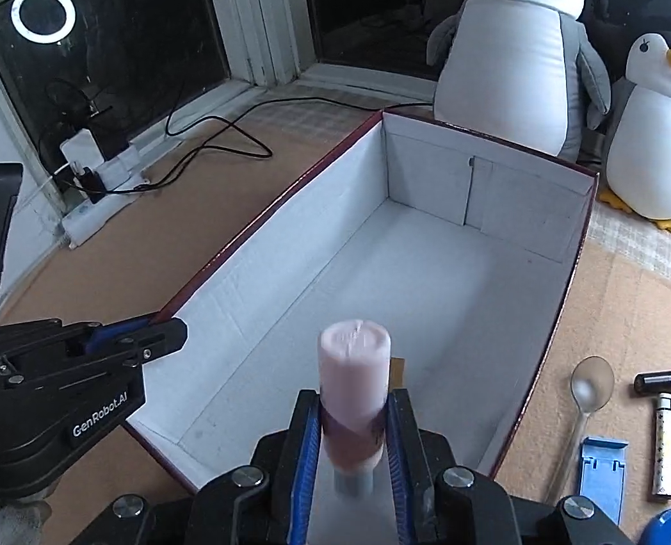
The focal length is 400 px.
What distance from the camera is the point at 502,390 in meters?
0.253

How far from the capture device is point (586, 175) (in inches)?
9.71

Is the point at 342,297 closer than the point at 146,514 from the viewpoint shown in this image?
No

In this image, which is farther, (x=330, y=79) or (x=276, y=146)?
(x=330, y=79)

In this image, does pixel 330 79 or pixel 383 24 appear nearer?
pixel 383 24

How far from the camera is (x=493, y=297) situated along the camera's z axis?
1.002 feet

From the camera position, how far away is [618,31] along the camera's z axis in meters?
0.314

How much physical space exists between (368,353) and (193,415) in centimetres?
20.7

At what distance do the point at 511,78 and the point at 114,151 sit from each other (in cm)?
48.4

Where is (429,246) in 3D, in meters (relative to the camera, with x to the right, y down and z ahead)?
(0.084, -0.024, 0.349)

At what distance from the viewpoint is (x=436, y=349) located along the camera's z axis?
282 mm

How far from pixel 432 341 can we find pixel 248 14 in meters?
0.595

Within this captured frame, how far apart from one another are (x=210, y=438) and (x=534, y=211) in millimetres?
314

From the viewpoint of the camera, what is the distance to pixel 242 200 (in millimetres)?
432

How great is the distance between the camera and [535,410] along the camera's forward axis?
0.240 meters

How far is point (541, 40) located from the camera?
297 mm

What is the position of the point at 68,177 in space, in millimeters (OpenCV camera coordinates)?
(-363, -134, 438)
